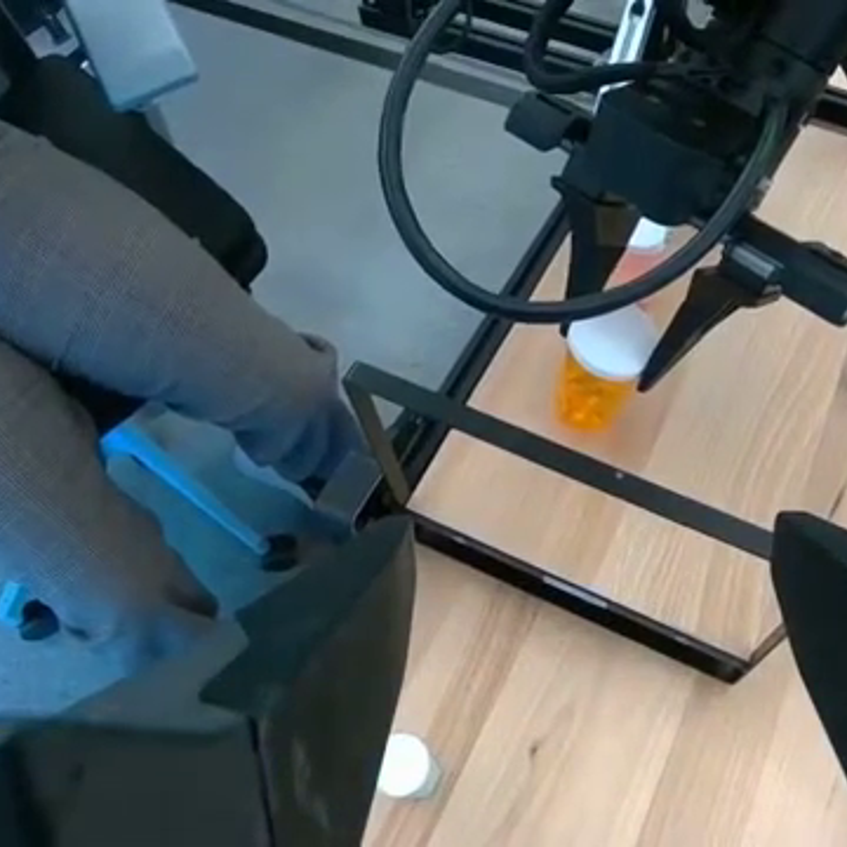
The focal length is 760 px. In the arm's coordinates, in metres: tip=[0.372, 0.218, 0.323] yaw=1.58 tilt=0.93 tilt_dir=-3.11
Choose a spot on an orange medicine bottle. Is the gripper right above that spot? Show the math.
Orange medicine bottle: pixel (591, 396)
Where the gripper would land: (575, 797)
Error right in the picture ≈ 0.012 m
Error up in the picture ≈ 0.183 m
Picture right, in the arm's axes = (cos(yaw), sin(yaw)) = (cos(1.58), sin(1.58)) = (-0.009, 1.000)
Picture up, in the arm's axes = (-sin(yaw), cos(yaw)) = (-1.000, -0.009)
Move = error right · picture right + error up · picture up = 0.012 · (-0.009, 1.000) + 0.183 · (-1.000, -0.009) = (-0.183, 0.010) m
Goal = tip + move = (0.372, 0.218) + (-0.183, 0.010) = (0.189, 0.228) m
Length of the move = √((-0.183)² + 0.010²) = 0.183 m
Lined up (within 0.02 m)? 0.183 ≥ 0.02, so no
